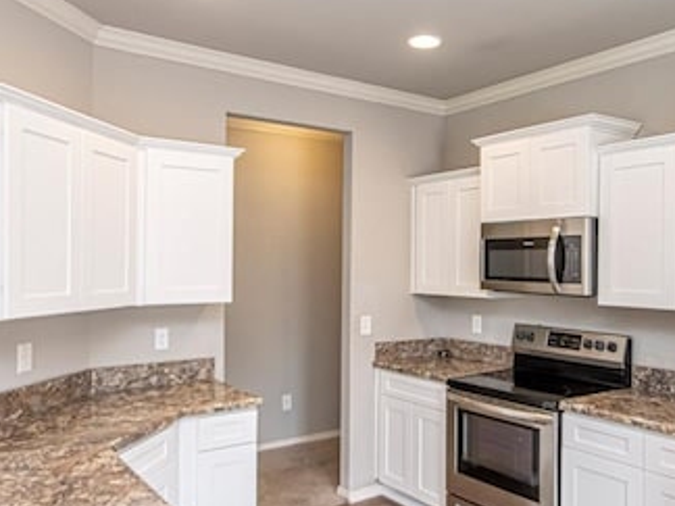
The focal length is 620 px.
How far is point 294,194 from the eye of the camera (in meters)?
5.57

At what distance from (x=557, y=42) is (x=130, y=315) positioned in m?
2.72

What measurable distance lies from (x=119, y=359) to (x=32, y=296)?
3.43ft

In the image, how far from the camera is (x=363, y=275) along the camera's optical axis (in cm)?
424

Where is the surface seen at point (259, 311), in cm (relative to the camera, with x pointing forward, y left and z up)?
(541, 67, -51)

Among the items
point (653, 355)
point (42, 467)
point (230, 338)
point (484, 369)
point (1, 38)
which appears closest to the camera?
point (42, 467)

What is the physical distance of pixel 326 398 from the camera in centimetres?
577

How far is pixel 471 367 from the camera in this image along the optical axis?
3999 millimetres

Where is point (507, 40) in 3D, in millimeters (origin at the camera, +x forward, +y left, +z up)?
(3328, -920, 1143)

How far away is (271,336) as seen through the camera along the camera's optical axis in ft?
17.9

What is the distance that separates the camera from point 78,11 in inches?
120

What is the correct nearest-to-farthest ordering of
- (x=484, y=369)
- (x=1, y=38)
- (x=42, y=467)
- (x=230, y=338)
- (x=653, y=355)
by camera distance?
(x=42, y=467), (x=1, y=38), (x=653, y=355), (x=484, y=369), (x=230, y=338)

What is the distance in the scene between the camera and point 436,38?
3.31 m

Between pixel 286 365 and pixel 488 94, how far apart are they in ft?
9.43

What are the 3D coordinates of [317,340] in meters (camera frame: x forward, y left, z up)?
(5.72, 0.17, -0.81)

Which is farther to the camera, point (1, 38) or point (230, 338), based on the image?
point (230, 338)

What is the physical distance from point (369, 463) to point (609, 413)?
1938 mm

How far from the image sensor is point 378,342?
4293mm

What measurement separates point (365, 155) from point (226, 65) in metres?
1.12

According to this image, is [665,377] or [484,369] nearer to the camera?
[665,377]

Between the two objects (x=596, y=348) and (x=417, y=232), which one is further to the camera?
(x=417, y=232)

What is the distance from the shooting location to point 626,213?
9.98 feet

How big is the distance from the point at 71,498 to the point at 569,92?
3380 mm
